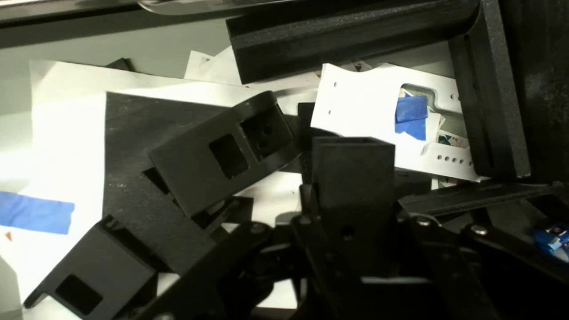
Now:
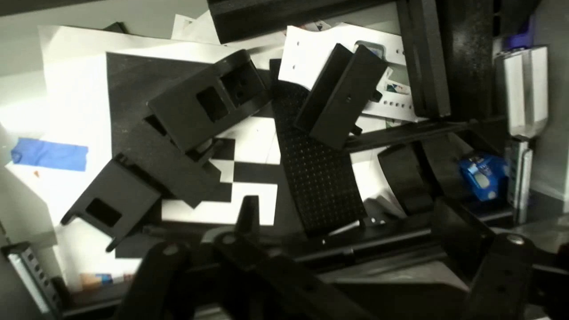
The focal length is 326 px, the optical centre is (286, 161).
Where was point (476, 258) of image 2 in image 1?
on the gripper
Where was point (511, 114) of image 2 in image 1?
out of view
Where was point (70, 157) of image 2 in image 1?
[52, 216]
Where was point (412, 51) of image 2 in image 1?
[472, 97]
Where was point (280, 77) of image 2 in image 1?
[312, 124]
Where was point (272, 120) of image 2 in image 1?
[299, 176]
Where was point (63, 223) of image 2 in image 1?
[27, 305]
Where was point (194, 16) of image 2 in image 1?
[212, 53]
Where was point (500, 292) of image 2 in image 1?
on the gripper
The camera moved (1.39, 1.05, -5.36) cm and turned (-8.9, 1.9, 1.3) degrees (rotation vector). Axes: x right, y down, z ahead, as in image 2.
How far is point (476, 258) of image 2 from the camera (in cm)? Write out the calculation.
Same point in image 1: it moves with the camera, so can't triangulate
Estimated depth: about 12.6 cm
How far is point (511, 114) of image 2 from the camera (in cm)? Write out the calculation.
Same point in image 1: out of view, so can't triangulate
Estimated depth: about 28.0 cm
